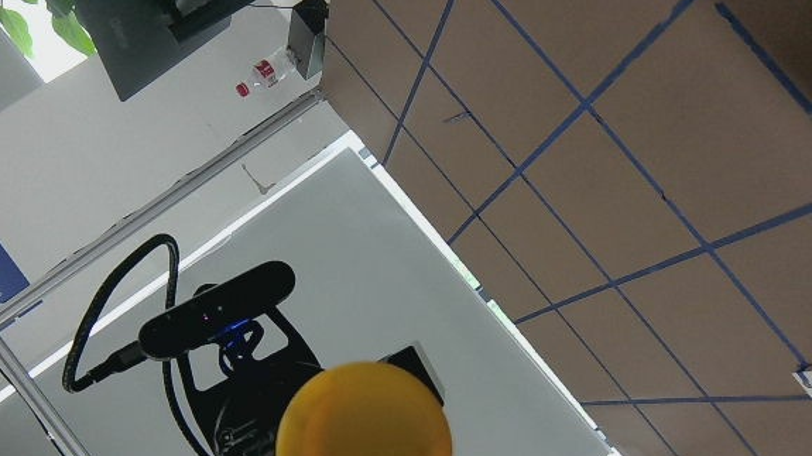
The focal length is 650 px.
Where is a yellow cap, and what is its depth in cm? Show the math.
Position in the image: (365, 435)
Opposite edges: (277, 453), (451, 453)
Span in pixels = 451 - 277 = 174 px
Real span ~ 4.2 cm
Depth = focal length * real span / span in pixels = 650 * 4.2 / 174 = 15.7 cm
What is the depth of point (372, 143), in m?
1.522
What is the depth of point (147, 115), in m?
2.648
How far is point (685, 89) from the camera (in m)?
0.696
